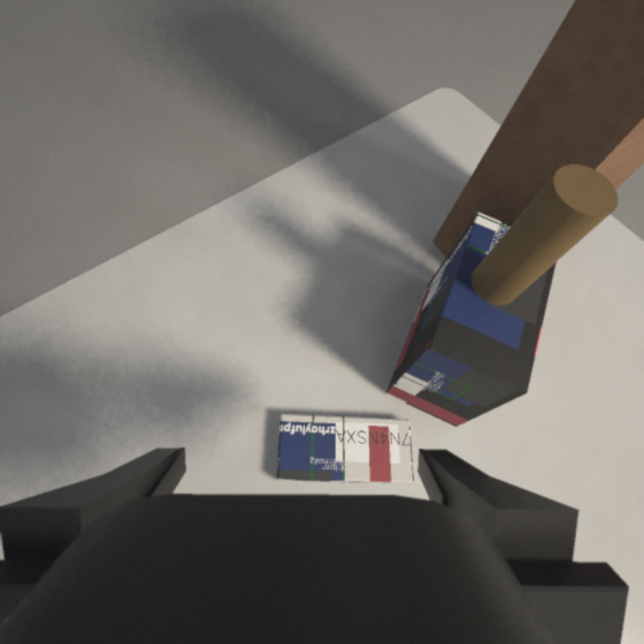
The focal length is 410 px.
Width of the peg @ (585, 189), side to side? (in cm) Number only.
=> 1.7
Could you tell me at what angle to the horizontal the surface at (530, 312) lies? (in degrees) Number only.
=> 0
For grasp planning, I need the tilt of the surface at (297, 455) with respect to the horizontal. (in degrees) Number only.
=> 0
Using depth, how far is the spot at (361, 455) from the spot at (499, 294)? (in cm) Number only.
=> 8.2
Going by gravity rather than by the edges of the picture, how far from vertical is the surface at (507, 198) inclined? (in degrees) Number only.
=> 0
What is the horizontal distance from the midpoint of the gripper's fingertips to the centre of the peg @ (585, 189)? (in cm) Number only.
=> 9.3
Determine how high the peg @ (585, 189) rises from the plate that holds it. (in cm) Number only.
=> 4.9
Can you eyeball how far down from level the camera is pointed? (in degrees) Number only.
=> 64
